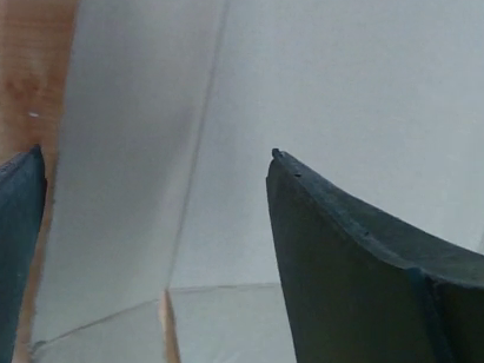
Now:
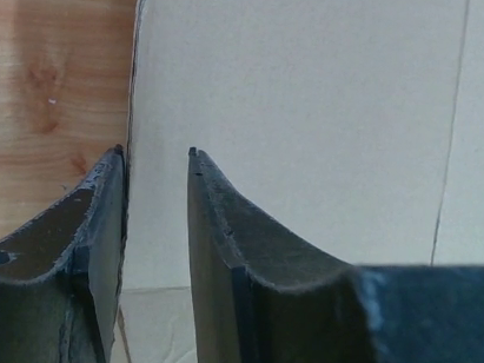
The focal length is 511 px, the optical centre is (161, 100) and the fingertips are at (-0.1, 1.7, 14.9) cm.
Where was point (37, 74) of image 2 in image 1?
[16, 84]
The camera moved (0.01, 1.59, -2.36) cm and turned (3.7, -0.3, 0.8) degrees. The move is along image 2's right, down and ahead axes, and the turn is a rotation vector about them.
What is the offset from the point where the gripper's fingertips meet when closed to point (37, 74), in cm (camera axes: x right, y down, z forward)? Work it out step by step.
Same point in image 1: (16, 84)
Lens distortion: small
Corrected for the turn = (16, 84) rotated by (-3.7, 0.3, -0.8) degrees = (19, 119)
Shift in y = 119 − 74 = 45 px
Pixels from centre = 119 − 100 = 19 px
Depth = (focal length × move down − pixels from centre × move ahead) / shift = (511 × 1.59 − 19 × (-2.36)) / 45 = (812.49 − (-44.84)) / 45 = 857.33 / 45 = 19.1 cm
Right of the camera = (x − centre x) × depth / focal length = (37 − 161) × 19.1 / 511 = -4.6 cm
Down from the camera = (y − centre y) × depth / focal length = (74 − 100) × 19.1 / 511 = -1.0 cm
From the fingertips = (right, down, depth) − fingertips = (-4.6, -1.0, 19.1) − (-0.1, 1.7, 14.9) = (-4.5, -2.7, 4.2) cm
Would the fingertips close on that exact spot? no
